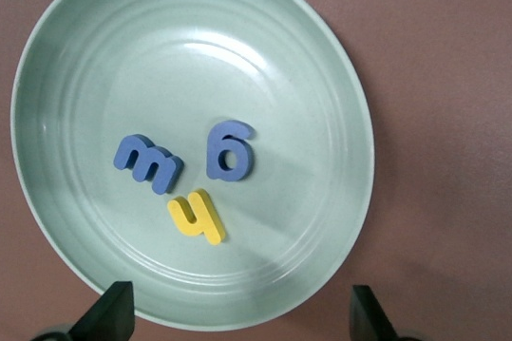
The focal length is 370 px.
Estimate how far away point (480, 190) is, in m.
0.186
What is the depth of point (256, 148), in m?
0.202
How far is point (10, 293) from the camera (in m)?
0.275
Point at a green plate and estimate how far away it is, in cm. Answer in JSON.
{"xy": [358, 121], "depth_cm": 16.7}
